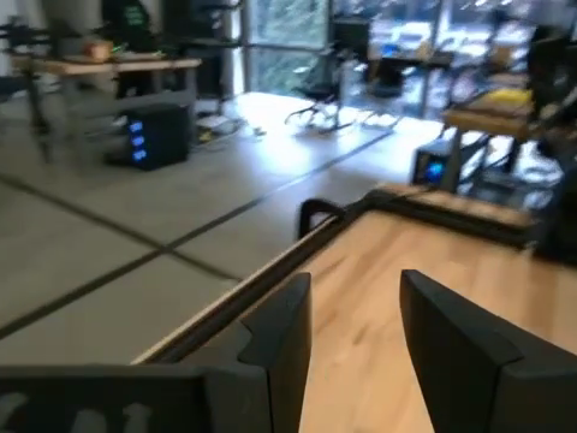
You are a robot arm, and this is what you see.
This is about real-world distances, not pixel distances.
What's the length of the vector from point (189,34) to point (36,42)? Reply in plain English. It comes to 136 centimetres.
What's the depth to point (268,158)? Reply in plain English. 375 centimetres from the camera.
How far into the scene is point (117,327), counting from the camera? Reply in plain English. The depth is 165 centimetres.
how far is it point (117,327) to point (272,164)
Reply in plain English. Estimated: 224 centimetres.
